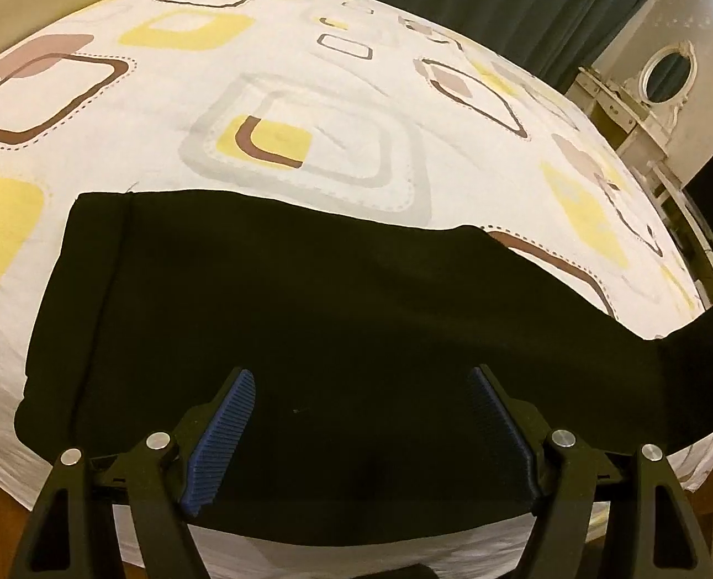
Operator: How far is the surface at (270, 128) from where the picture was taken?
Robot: approx. 0.298 m
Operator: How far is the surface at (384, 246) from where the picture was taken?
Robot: approx. 0.226 m
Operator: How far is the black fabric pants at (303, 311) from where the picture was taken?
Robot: approx. 0.170 m
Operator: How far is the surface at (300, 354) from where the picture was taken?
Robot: approx. 0.158 m
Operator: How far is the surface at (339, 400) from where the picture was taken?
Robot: approx. 0.154 m
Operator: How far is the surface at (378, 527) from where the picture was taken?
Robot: approx. 0.134 m
